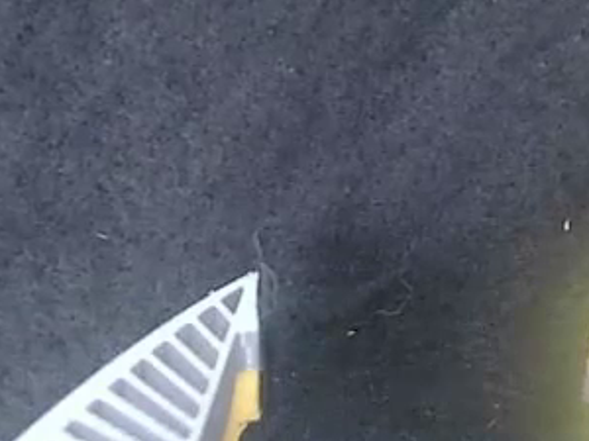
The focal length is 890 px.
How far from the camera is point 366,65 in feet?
0.422

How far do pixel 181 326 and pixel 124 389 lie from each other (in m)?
0.012

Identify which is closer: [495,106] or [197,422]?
[197,422]

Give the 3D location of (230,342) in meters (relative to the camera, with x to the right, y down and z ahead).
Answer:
(-0.008, 0.015, 0.110)

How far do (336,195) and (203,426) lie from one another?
45 millimetres

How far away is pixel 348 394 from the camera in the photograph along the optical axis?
136 millimetres

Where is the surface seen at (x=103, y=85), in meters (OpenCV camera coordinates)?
(-0.028, -0.020, 0.131)

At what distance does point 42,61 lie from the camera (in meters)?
0.131

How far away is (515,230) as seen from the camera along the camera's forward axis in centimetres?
13.1

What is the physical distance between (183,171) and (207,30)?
0.021 m

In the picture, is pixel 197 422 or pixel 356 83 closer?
pixel 197 422

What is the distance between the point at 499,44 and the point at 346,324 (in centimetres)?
4.7

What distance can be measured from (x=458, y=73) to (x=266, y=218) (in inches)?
1.40

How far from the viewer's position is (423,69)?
0.128 m

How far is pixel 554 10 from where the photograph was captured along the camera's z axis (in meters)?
0.126

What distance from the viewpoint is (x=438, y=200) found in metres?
0.131

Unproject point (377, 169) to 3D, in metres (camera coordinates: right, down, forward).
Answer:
(0.012, -0.008, 0.131)

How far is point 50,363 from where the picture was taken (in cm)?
13.8

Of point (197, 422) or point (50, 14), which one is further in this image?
point (50, 14)

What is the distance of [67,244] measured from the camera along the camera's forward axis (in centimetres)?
13.5
